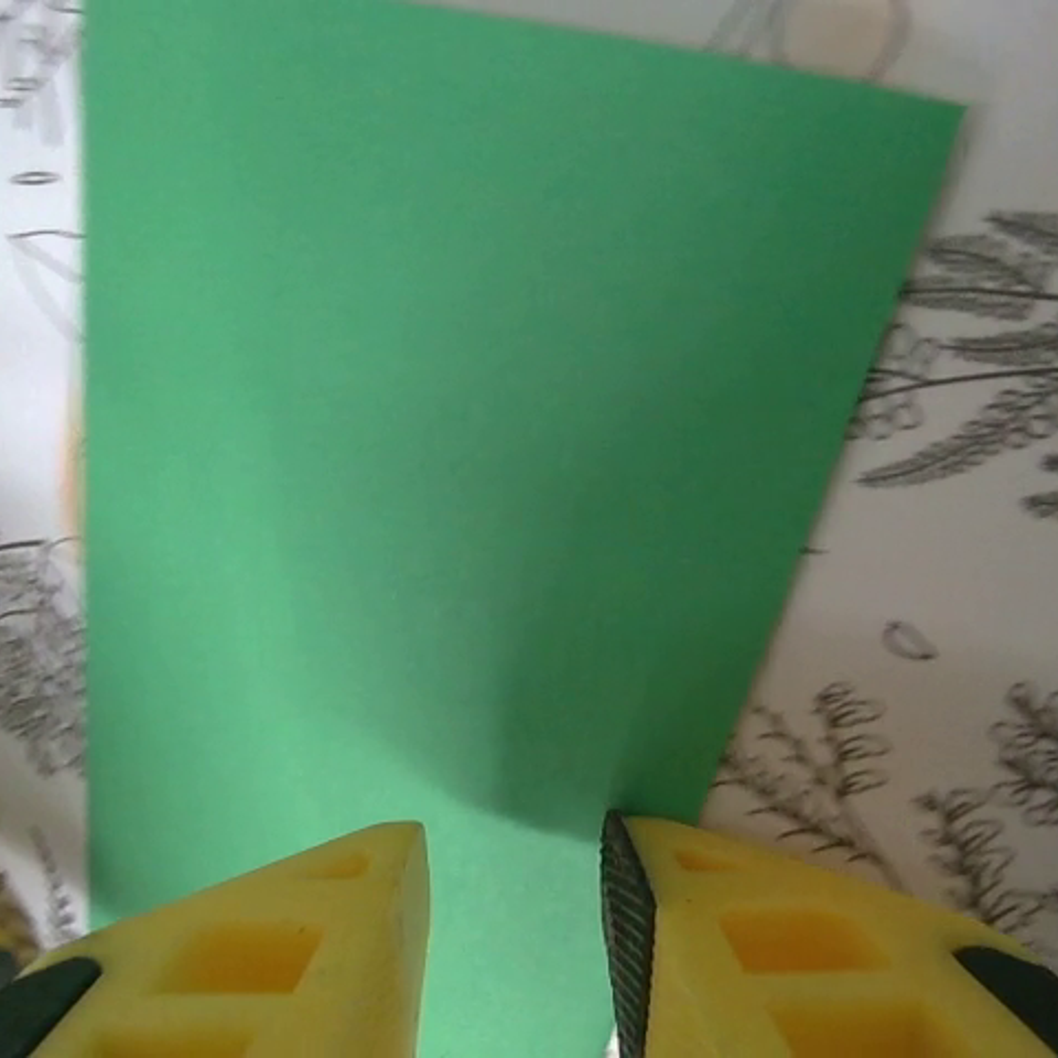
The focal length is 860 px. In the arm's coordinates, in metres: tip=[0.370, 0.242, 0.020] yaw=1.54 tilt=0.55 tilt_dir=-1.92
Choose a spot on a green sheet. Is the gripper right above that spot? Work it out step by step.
Green sheet: at (488, 318)
Where the gripper would land: (548, 826)
Error right in the picture ≈ -0.006 m
Error up in the picture ≈ 0.056 m
Picture right, in the arm's axes = (cos(yaw), sin(yaw)) = (cos(1.54), sin(1.54)) = (0.031, 1.000)
Picture up, in the arm's axes = (-sin(yaw), cos(yaw)) = (-1.000, 0.031)
Move = error right · picture right + error up · picture up = -0.006 · (0.031, 1.000) + 0.056 · (-1.000, 0.031) = (-0.056, -0.004) m
New position = tip + move = (0.370, 0.242) + (-0.056, -0.004) = (0.314, 0.238) m
Distance to move = √((-0.056)² + (-0.004)²) = 0.056 m
Lined up (within 0.02 m)? 0.056 ≥ 0.02, so no
